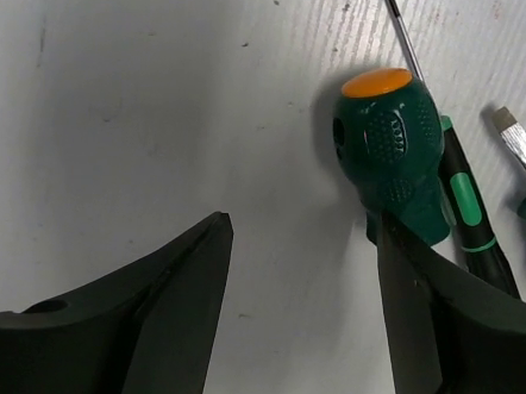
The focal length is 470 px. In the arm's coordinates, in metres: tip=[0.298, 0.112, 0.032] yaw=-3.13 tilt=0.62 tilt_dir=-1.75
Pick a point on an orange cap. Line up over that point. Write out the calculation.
Orange cap: pixel (375, 82)
Where the gripper would land: (296, 201)
Error right in the image ≈ 0.022 m
Error up in the image ≈ 0.045 m
Image right, in the arm's axes = (cos(yaw), sin(yaw)) = (cos(-3.13), sin(-3.13)) = (-1.000, -0.012)
Image up, in the arm's axes = (-sin(yaw), cos(yaw)) = (0.012, -1.000)
Move = error right × image right + error up × image up = 0.022 × (-1.000, -0.012) + 0.045 × (0.012, -1.000) = (-0.021, -0.045) m
New position = tip + move = (0.298, 0.112) + (-0.021, -0.045) = (0.277, 0.067) m
Length of the move = √((-0.021)² + (-0.045)²) = 0.050 m
Lined up already (within 0.02 m)? 0.050 ≥ 0.02, so no
